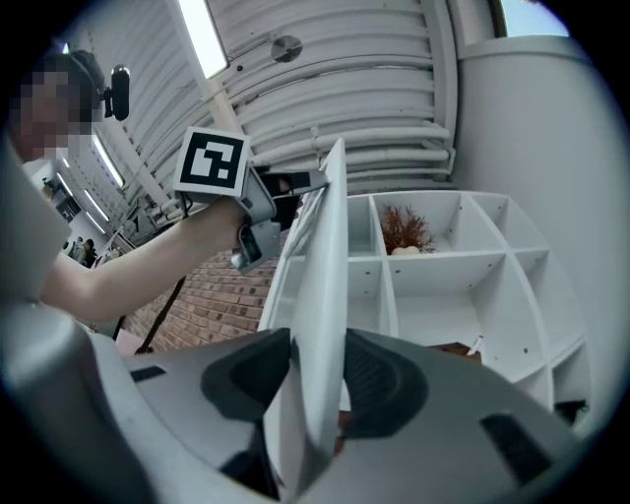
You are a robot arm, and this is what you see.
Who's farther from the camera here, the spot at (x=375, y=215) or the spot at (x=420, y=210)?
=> In this photo, of the spot at (x=375, y=215) and the spot at (x=420, y=210), the more distant one is the spot at (x=420, y=210).
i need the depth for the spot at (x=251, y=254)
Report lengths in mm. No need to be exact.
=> From the viewpoint of this photo, the spot at (x=251, y=254) is 172 millimeters away.
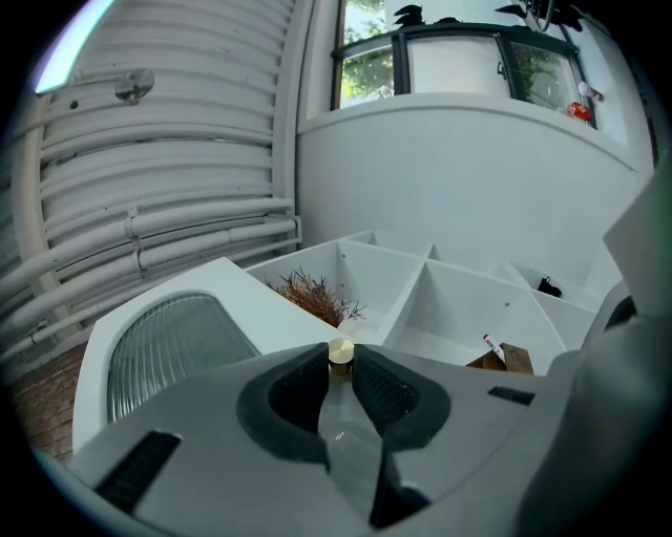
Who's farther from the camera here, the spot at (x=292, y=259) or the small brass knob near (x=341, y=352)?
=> In this photo, of the spot at (x=292, y=259) and the small brass knob near (x=341, y=352), the more distant one is the spot at (x=292, y=259).
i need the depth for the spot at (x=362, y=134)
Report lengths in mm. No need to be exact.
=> From the viewpoint of this photo, the spot at (x=362, y=134) is 833 millimeters away.
